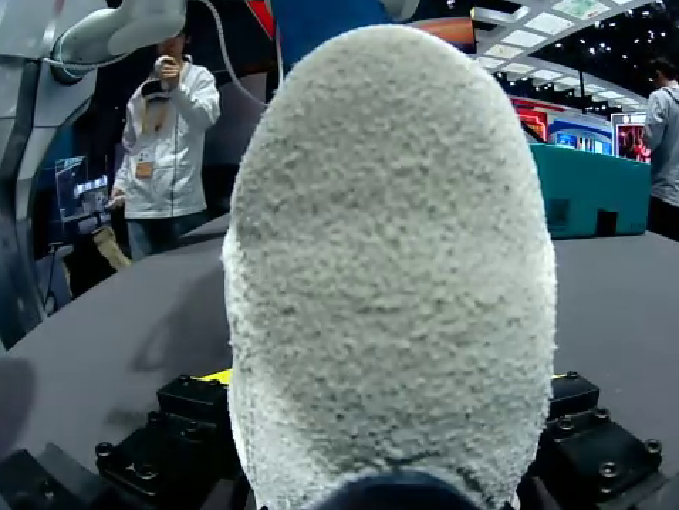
The 3D distance between the spot at (218, 253) and the spot at (576, 215) comes to 53.5 cm.
Measured in 3D, the distance from the spot at (414, 465) to the spot at (455, 175) is 4.9 cm.
Measured from the camera, the spot at (218, 253) is 41.3 cm away.
